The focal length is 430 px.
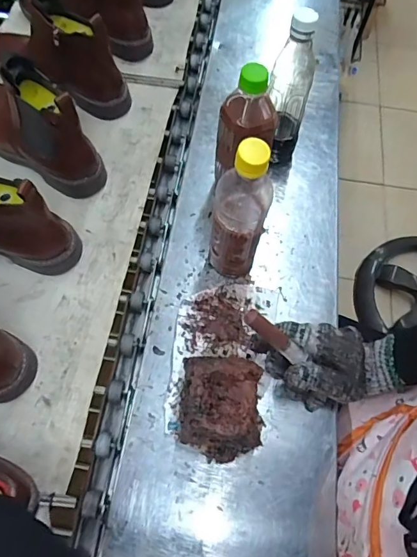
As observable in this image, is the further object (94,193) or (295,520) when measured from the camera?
(94,193)

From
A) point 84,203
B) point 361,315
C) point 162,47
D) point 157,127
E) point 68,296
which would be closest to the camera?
point 68,296

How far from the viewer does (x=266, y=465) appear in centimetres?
47.2

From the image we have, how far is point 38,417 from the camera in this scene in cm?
51.1

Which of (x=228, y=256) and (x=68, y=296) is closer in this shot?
(x=228, y=256)

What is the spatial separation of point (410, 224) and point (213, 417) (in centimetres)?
123.3

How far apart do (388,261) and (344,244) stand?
0.491 ft

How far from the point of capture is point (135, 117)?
2.251 ft

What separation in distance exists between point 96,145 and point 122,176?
0.069m

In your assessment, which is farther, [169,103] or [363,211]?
[363,211]

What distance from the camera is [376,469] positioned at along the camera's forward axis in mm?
400

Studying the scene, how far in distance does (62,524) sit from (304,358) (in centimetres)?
30.0

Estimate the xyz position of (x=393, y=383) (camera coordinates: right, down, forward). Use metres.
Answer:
(0.197, 0.111, 0.456)

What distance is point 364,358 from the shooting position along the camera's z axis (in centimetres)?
46.5

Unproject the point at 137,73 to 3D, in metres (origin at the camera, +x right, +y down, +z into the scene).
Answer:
(-0.123, -0.357, 0.726)

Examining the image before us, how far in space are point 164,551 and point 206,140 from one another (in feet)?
1.695

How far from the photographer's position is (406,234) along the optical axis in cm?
138.4

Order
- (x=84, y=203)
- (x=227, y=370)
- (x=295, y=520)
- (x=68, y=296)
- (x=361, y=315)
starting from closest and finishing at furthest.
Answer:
(x=227, y=370)
(x=295, y=520)
(x=68, y=296)
(x=84, y=203)
(x=361, y=315)

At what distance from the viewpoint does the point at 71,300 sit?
56.5 cm

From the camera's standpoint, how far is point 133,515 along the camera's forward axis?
449 millimetres

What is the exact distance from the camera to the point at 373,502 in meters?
0.385

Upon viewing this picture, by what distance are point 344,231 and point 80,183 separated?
3.279 ft

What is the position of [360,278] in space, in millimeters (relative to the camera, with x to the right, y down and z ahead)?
(488, -3, 1354)
